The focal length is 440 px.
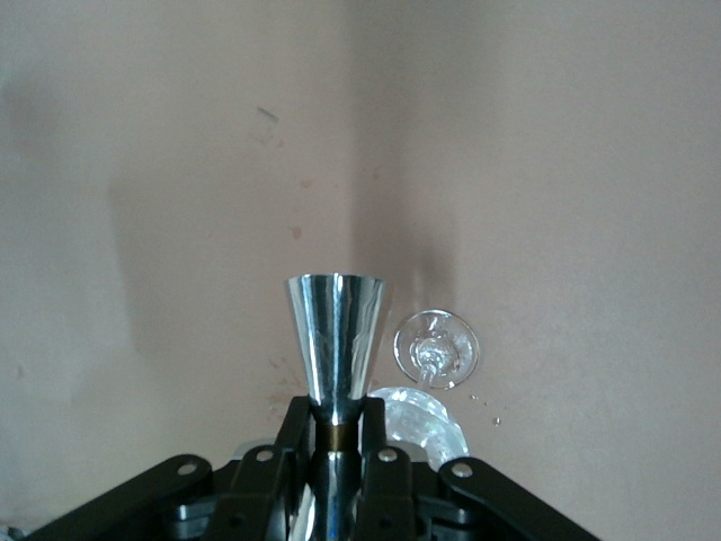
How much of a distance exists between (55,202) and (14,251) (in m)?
0.093

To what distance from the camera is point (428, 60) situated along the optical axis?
11.67 inches

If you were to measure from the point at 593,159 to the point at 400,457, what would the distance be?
25.1cm

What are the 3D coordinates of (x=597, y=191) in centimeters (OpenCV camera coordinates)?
(15.5, -5.6, 28.8)

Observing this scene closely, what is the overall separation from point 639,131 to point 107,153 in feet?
1.401

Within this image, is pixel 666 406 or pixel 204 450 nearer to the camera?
pixel 666 406

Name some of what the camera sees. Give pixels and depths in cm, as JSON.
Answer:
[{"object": "shiny silver cone-shaped metal jigger", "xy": [336, 331], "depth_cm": 14.1}]

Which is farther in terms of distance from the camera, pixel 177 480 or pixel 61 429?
pixel 61 429

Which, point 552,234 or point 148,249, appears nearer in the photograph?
point 552,234

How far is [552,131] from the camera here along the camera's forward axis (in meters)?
0.286

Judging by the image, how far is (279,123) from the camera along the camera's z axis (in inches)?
13.41

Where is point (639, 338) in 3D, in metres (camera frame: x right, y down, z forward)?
(0.195, 0.045, 0.306)

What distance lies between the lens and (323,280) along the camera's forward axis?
0.464 feet

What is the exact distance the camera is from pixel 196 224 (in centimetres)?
39.0

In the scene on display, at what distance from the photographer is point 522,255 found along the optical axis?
1.032 feet

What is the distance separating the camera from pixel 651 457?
1.074 ft

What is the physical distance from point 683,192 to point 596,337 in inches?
4.38

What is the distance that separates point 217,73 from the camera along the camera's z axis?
1.130 feet
